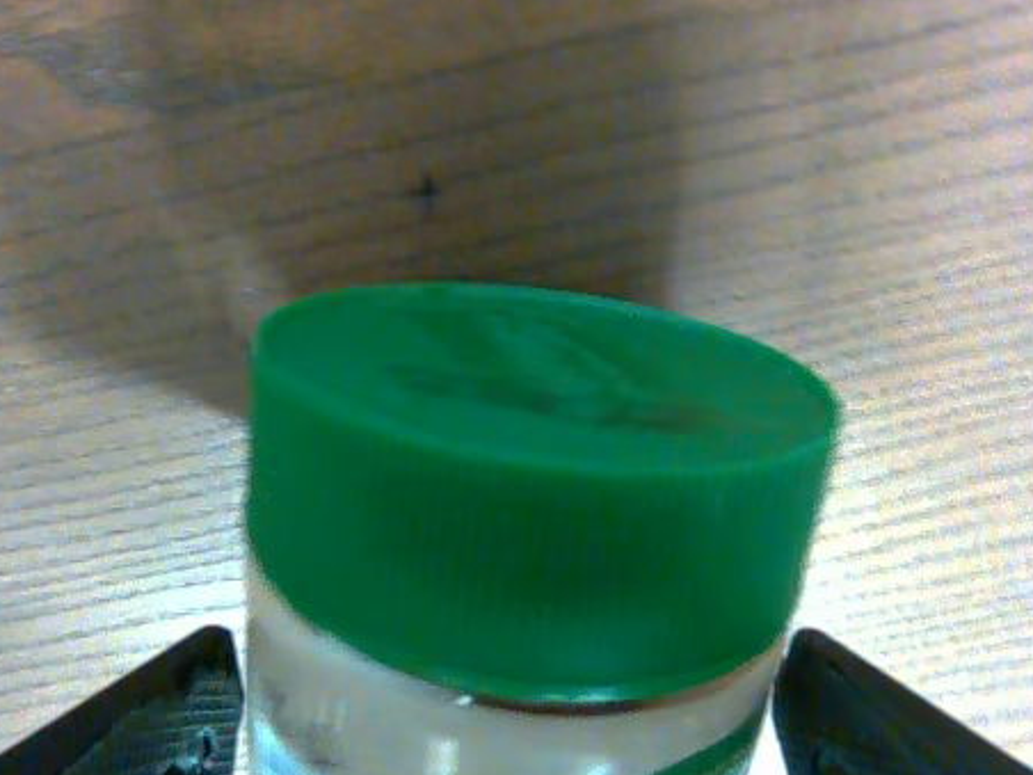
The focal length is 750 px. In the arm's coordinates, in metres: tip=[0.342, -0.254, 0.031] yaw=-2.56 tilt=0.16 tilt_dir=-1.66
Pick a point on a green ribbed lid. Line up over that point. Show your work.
Green ribbed lid: pixel (574, 579)
Where the gripper would land: (494, 670)
Offset right in the picture ≈ 0.006 m
Offset up in the picture ≈ 0.024 m
Picture right, in the arm's axes = (cos(yaw), sin(yaw)) = (cos(-2.56), sin(-2.56)) = (-0.836, -0.549)
Picture up, in the arm's axes = (-sin(yaw), cos(yaw)) = (0.549, -0.836)
Move = offset right × picture right + offset up × picture up = 0.006 × (-0.836, -0.549) + 0.024 × (0.549, -0.836) = (0.008, -0.023) m
New position = tip + move = (0.342, -0.254) + (0.008, -0.023) = (0.350, -0.277) m
Length of the move = √(0.008² + (-0.023)²) = 0.024 m
Already lined up (within 0.02 m)? 0.024 ≥ 0.02, so no
